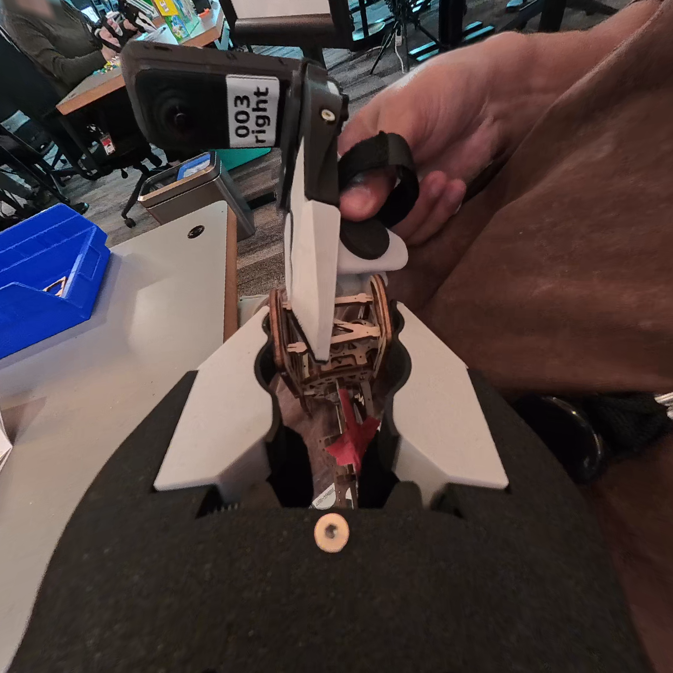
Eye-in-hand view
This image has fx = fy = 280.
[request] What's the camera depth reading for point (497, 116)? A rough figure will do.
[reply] about 0.16 meters
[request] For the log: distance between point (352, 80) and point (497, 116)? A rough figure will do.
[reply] about 3.02 meters
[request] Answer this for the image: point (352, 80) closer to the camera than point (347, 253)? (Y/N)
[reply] N
